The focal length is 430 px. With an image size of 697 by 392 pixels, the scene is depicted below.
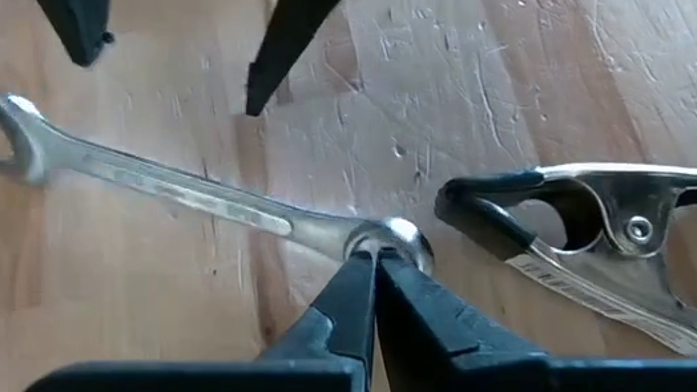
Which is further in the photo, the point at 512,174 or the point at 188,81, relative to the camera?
the point at 188,81

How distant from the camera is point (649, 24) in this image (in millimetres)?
136

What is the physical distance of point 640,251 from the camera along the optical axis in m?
0.096

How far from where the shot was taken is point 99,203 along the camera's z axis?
5.07 inches

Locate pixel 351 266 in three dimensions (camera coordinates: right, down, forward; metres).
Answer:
(0.001, 0.015, 0.092)

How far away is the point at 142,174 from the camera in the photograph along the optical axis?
0.426ft

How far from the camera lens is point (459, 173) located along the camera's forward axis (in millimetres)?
126

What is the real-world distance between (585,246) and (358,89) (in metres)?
0.077

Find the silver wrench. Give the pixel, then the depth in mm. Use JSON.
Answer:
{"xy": [182, 193], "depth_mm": 128}

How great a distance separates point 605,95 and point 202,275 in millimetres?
130

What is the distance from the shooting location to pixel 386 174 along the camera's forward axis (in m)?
0.126

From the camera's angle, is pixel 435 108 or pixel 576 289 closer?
pixel 576 289

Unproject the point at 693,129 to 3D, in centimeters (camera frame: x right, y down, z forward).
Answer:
(9.9, -1.9, 12.5)

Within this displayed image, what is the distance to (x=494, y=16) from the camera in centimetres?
14.0

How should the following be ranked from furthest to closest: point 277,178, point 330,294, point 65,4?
1. point 277,178
2. point 65,4
3. point 330,294

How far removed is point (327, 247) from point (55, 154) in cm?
9.2

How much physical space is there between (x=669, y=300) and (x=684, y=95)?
0.065 m

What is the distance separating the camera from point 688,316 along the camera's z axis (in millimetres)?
105
